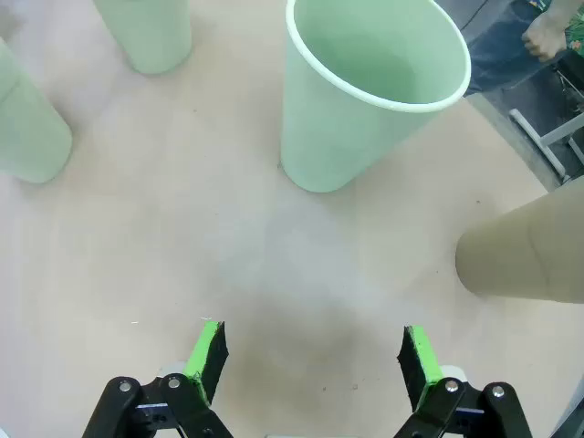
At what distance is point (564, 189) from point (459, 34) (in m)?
0.11

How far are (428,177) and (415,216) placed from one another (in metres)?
0.04

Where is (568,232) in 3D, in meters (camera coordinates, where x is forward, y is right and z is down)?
(0.137, 0.156, 0.002)

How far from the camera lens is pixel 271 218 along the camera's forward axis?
0.842 ft

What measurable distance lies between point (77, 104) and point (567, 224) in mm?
400

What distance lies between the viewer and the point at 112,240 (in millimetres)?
238

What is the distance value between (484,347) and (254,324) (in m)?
0.22

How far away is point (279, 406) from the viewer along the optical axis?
23.4cm

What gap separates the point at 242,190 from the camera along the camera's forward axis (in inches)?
10.14

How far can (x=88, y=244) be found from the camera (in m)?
0.23

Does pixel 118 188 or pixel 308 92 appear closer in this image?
pixel 308 92

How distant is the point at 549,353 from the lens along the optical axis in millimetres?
271

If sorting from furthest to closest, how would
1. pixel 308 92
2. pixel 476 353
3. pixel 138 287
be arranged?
pixel 476 353
pixel 138 287
pixel 308 92

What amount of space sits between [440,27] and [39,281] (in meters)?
0.34

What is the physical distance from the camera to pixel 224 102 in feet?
0.88

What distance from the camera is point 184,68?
0.882 feet

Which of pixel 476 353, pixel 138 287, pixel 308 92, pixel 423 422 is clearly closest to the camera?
pixel 423 422

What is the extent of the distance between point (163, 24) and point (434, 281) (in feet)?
1.02

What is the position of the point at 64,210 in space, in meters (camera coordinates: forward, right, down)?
(0.236, -0.200, -0.017)

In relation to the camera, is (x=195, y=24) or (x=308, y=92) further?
(x=195, y=24)

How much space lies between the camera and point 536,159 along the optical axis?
141.2 centimetres

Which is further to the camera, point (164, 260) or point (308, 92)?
point (164, 260)

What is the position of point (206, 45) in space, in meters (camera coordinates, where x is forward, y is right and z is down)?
(0.276, -0.084, -0.180)
